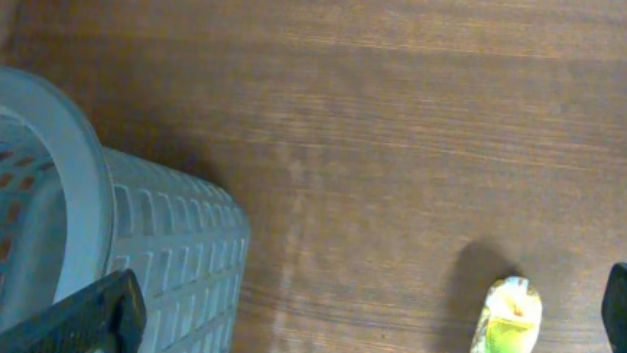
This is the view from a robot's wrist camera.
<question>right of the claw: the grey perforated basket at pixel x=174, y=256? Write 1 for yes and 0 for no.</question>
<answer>0</answer>
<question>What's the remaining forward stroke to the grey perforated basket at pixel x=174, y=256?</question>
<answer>6.2 in</answer>
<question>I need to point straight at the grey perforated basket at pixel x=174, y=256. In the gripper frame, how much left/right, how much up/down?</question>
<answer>5.0 in to the left / 5.1 in down</answer>
